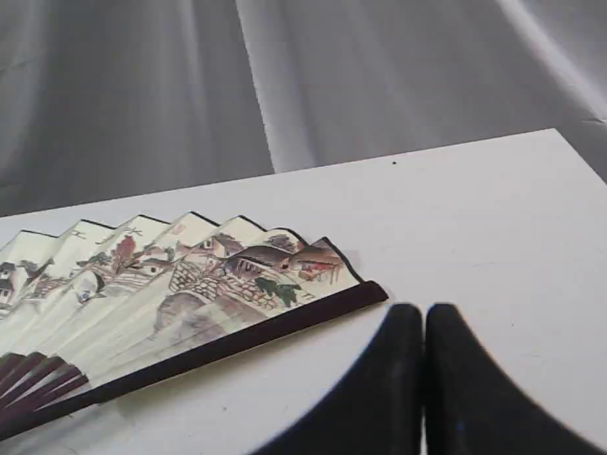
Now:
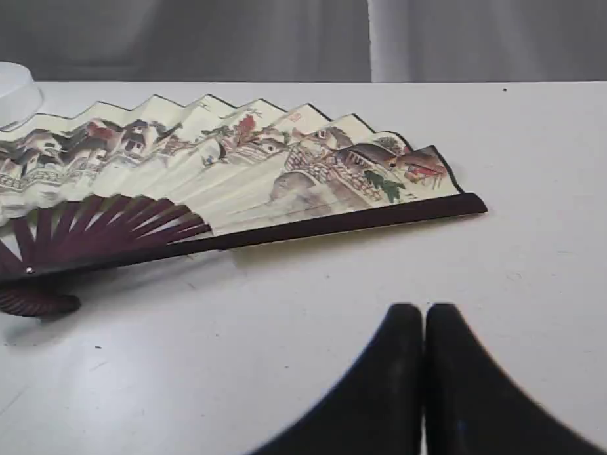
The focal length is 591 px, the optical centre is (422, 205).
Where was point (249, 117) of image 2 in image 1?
[127, 237]
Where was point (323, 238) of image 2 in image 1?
[217, 364]
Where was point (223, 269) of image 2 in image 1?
[107, 422]
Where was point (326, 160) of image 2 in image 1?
[214, 273]
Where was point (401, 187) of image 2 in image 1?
[297, 289]
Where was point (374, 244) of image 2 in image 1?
[273, 359]
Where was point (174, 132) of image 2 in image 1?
[45, 271]
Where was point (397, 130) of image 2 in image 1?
[287, 226]
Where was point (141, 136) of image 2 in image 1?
[8, 282]
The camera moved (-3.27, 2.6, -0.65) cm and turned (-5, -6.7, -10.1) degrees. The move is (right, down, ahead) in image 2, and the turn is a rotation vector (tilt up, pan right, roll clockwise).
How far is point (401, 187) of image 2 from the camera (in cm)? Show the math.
Same point in image 1: (297, 289)
Lens distortion: small
With the camera's turn undone = (297, 289) rotated by (5, 6.7, 10.1) degrees = (360, 219)
Disparity in x = 360 - 401 = -41 px
Pixels from centre = 360 - 422 = -62 px
Depth = (focal length * move right - pixels from centre * move ahead) / disparity = (591 * (-3.27) - (-62) * (-0.65)) / (-41) = (-1932.57 - 40.3) / (-41) = -1972.87 / (-41) = 48.1 cm
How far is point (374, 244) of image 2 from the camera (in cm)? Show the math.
Same point in image 1: (273, 359)
Lens distortion: small
With the camera's turn undone = (273, 359) rotated by (5, 6.7, 10.1) degrees = (327, 281)
Disparity in x = 327 - 374 = -47 px
Pixels from centre = 327 - 422 = -95 px
Depth = (focal length * move right - pixels from centre * move ahead) / disparity = (591 * (-3.27) - (-95) * (-0.65)) / (-47) = (-1932.57 - 61.75) / (-47) = -1994.32 / (-47) = 42.4 cm
